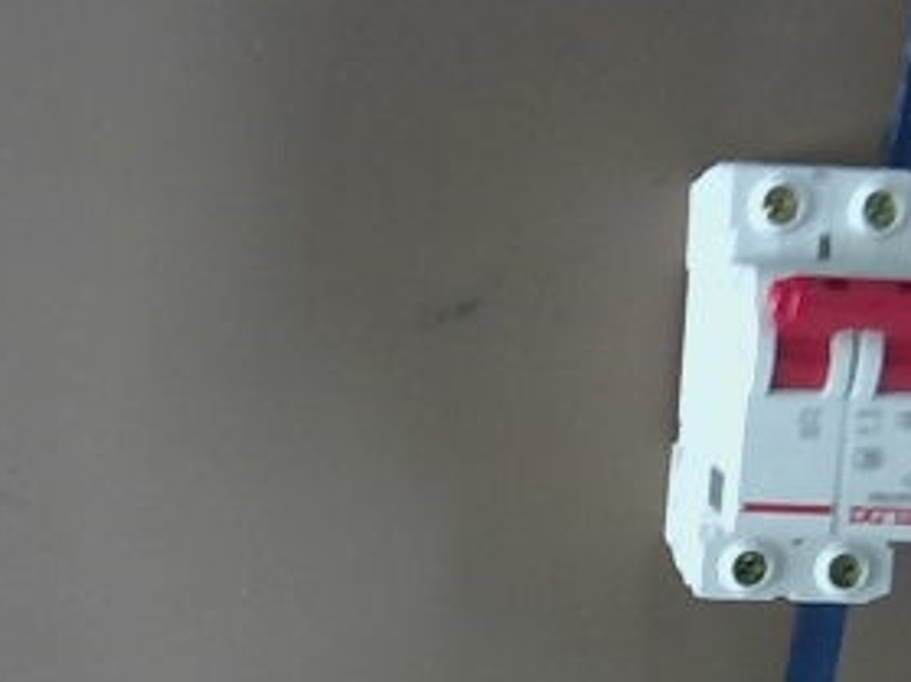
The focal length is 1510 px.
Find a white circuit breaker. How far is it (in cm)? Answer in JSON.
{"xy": [817, 324], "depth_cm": 23.5}
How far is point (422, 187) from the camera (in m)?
0.29
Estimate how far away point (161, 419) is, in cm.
30.1
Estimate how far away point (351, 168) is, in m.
0.29
